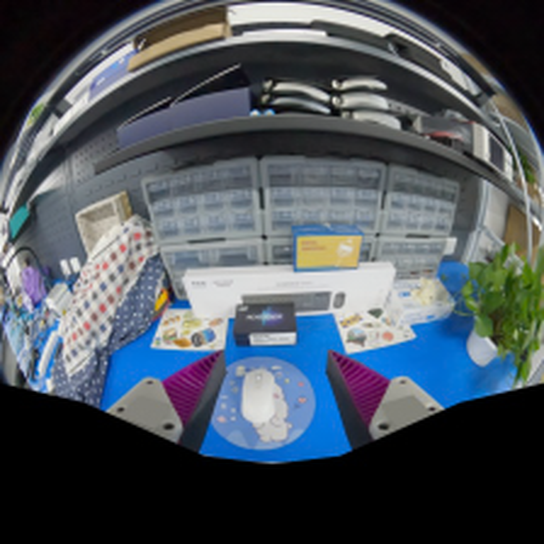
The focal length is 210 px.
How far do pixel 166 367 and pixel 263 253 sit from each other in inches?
14.56

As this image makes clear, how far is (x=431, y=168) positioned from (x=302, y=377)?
2.455ft

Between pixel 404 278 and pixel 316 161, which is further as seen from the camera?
pixel 404 278

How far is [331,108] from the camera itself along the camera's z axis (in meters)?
0.30

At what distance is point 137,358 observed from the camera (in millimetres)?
437

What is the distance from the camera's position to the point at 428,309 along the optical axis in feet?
1.46

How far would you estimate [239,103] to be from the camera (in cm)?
26.1

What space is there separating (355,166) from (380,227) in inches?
6.61

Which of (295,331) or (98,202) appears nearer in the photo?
(295,331)

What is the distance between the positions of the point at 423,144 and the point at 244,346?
559 millimetres

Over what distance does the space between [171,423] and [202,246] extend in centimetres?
48.2

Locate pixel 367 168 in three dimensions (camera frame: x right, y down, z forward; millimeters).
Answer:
(208, -223, 391)

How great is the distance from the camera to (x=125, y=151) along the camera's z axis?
0.24 meters

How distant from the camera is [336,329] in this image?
1.657 feet

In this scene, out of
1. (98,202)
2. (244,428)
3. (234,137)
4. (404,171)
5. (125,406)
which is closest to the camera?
(125,406)

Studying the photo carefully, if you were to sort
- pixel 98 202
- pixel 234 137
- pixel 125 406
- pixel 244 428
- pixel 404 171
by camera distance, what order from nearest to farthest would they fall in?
1. pixel 125 406
2. pixel 244 428
3. pixel 404 171
4. pixel 234 137
5. pixel 98 202

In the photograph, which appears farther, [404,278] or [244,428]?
[404,278]

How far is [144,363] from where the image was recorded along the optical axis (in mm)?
427

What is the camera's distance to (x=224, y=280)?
487mm

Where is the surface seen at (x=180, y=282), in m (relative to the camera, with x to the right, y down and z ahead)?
(-0.263, 0.033, 0.573)

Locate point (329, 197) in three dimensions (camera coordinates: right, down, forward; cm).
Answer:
(12.5, -16.2, 44.0)

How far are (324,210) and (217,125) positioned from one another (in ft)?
0.99

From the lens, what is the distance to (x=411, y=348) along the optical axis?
0.42m
